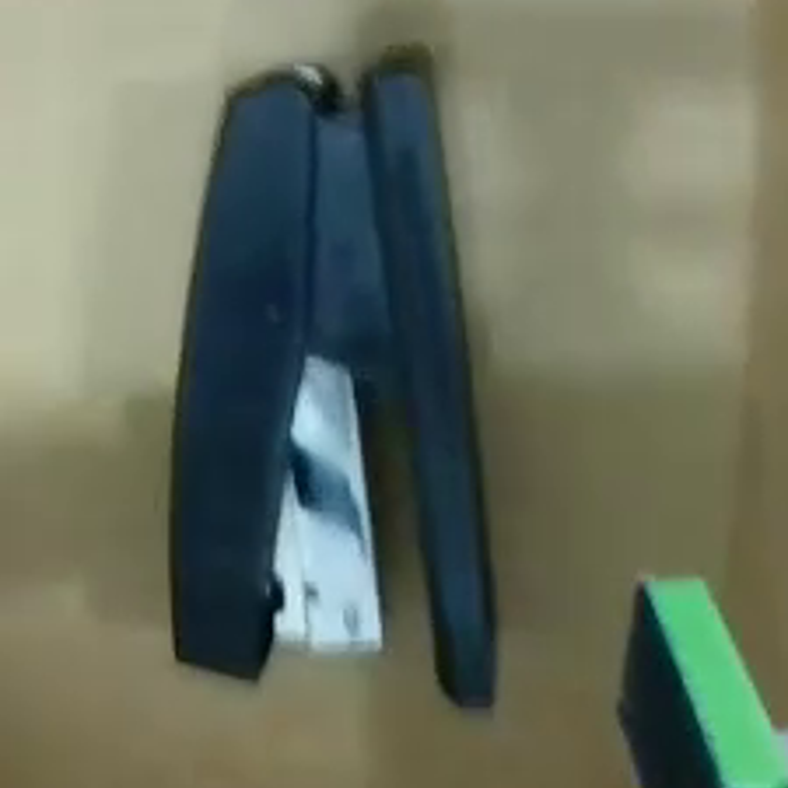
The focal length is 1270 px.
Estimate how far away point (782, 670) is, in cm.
19.8
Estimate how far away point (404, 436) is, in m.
0.238
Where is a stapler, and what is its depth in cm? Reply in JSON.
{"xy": [323, 285], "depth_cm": 21.7}
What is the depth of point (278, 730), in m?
0.264
